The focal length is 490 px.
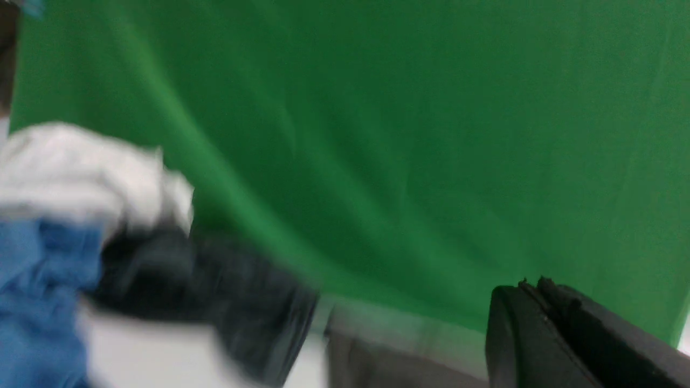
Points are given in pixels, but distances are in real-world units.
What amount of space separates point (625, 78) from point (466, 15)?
0.249 m

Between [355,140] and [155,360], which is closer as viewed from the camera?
[155,360]

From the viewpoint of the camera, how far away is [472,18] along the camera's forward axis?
62.8 centimetres

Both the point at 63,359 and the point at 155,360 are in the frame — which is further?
the point at 155,360

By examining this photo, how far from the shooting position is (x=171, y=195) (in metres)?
0.544

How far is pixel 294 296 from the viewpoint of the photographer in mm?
559

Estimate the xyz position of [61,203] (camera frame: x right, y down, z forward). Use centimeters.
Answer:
(-27.6, 0.3, 47.3)

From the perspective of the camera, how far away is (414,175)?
2.209 feet

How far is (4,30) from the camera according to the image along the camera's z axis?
0.594 m

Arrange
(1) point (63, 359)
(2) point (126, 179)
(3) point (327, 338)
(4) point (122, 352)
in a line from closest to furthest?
(1) point (63, 359) < (4) point (122, 352) < (2) point (126, 179) < (3) point (327, 338)

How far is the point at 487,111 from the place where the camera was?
0.664 m

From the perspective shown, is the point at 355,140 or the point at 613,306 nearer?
the point at 355,140

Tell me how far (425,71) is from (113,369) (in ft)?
1.602

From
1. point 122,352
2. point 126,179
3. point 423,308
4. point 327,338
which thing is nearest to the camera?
point 122,352

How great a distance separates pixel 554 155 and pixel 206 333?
0.520 meters

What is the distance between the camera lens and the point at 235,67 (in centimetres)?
60.5

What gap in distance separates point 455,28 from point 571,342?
1.961 feet

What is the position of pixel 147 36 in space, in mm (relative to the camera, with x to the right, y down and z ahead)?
(-239, -196, 585)

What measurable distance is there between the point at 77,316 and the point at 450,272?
48.2 centimetres

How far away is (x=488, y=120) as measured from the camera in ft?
2.190

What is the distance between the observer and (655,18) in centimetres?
66.4

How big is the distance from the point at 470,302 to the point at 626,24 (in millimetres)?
441

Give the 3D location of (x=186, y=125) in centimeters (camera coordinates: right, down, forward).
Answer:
(-20.0, -9.3, 61.0)
